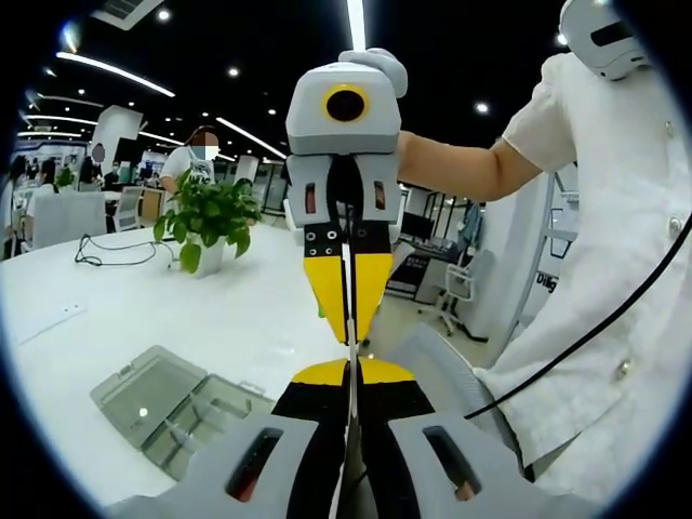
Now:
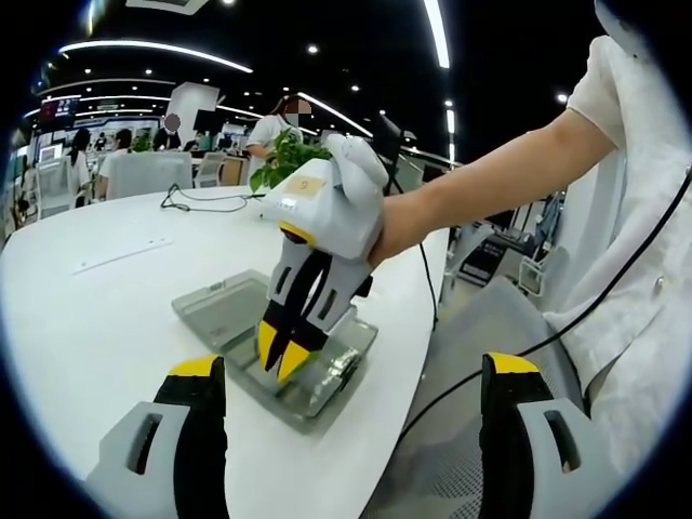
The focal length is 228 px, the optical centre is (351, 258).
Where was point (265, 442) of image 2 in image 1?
out of view
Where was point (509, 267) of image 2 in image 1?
[435, 277]
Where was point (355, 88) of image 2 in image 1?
[272, 111]
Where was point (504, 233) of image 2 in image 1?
[425, 244]
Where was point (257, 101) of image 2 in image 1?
[178, 127]
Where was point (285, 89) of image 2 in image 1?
[205, 114]
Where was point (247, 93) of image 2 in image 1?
[168, 119]
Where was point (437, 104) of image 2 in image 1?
hidden
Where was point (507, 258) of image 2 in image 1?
[432, 269]
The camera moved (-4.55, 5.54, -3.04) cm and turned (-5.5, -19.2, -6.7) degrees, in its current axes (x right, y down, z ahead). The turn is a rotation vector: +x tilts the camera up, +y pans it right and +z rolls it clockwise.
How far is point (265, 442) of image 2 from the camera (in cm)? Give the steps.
In image 1: out of view, so can't triangulate
Estimated depth: about 14.4 cm
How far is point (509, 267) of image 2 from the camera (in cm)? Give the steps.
In image 1: (435, 277)
Lens distortion: too large to triangulate
Estimated depth: about 236.0 cm
